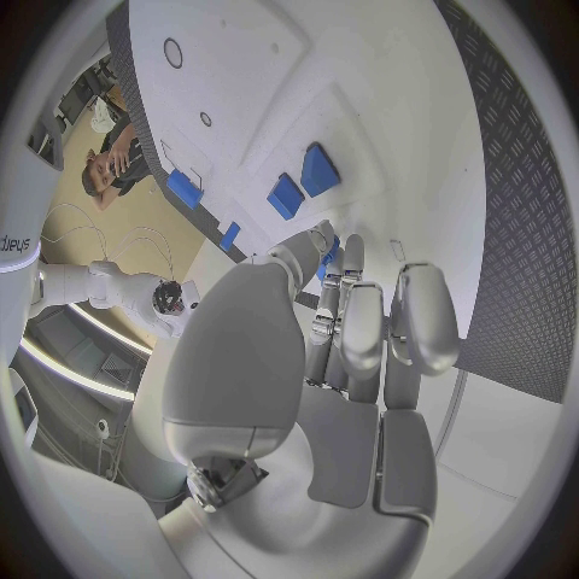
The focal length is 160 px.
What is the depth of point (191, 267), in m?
1.399
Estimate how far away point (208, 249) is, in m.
1.400
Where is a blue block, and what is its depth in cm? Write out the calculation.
Position in the image: (319, 174)
Edge pixels: (305, 153), (326, 190)
Apparent size = sqrt((326 - 305)**2 + (190 - 153)**2) = 43 px
Real size ~ 2.1 cm
Depth = focal length * real size / apparent size = 160 * 2.1 / 43 = 7.8 cm
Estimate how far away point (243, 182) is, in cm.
15.3
